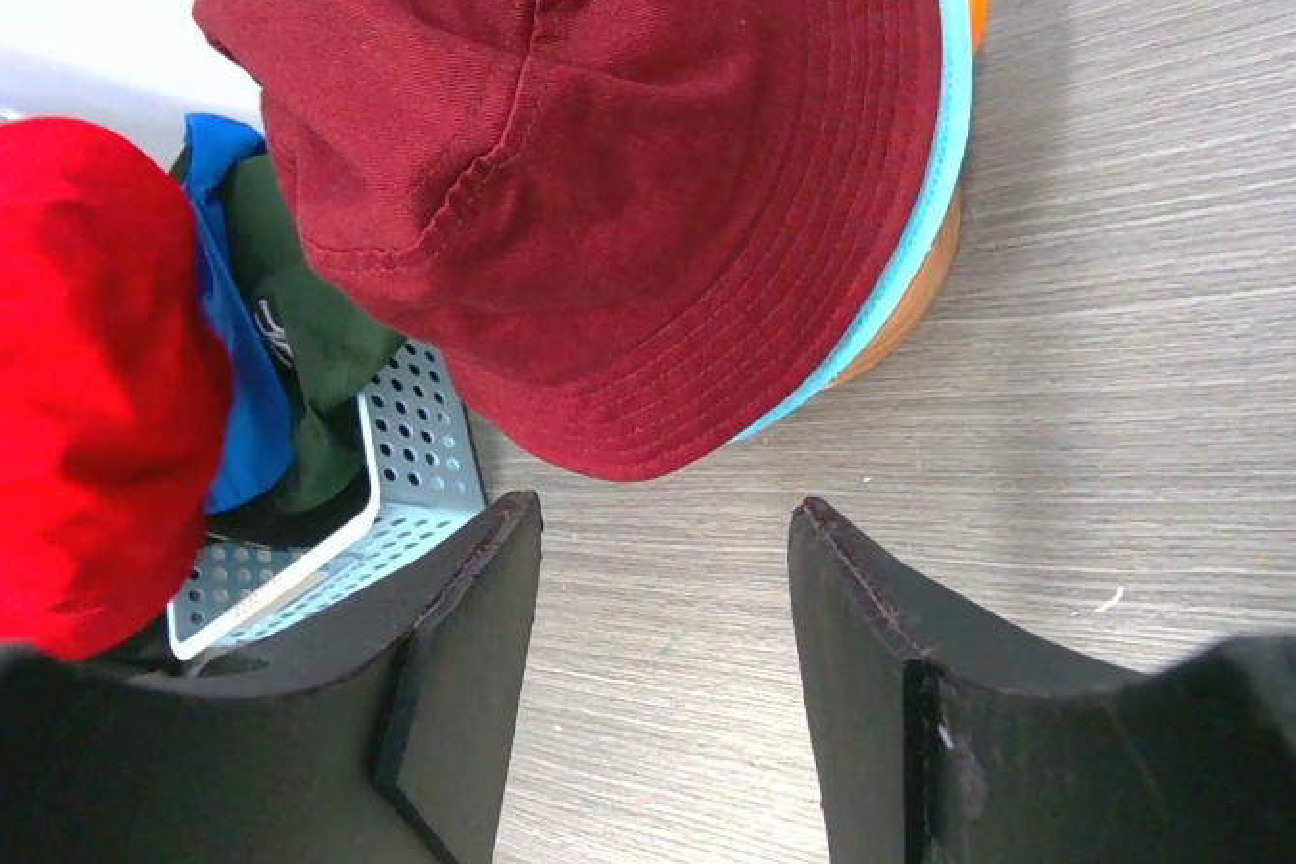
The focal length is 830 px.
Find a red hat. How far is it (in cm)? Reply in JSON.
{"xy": [603, 129], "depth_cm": 18.9}
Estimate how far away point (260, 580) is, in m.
0.514
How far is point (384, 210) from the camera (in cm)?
18.6
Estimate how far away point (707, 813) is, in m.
0.365
